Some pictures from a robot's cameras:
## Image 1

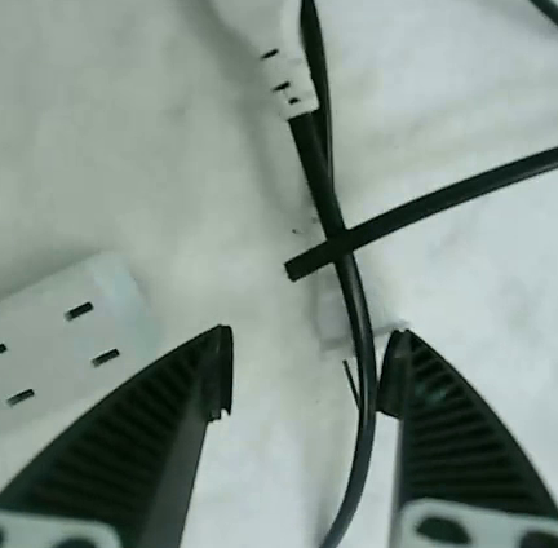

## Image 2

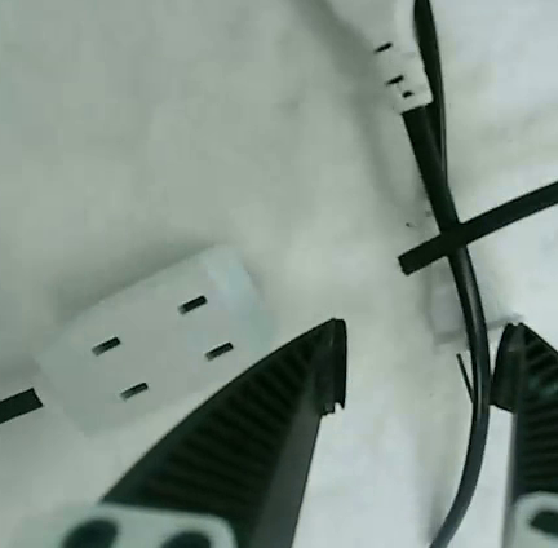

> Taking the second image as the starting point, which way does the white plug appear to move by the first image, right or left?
Left
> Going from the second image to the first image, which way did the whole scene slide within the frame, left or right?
Left
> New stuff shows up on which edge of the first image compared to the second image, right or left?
Right
